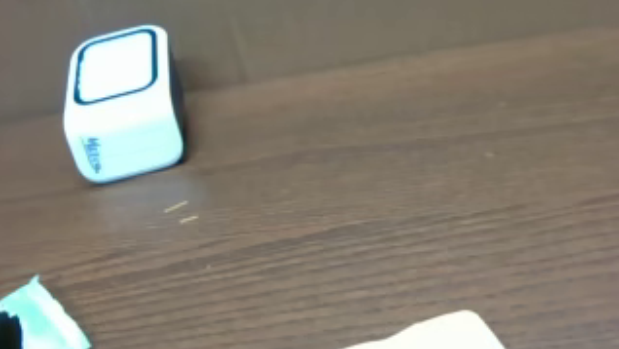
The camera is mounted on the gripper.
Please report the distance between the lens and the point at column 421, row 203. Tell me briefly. The point at column 421, row 203 sits about 16.2 inches away.
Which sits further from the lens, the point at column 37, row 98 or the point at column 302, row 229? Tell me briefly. The point at column 37, row 98 is more distant.
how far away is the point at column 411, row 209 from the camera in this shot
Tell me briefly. It's 16.0 inches away.
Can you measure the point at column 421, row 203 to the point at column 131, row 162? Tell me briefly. Best guess: 9.6 inches.
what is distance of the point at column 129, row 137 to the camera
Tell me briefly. It's 19.8 inches away.
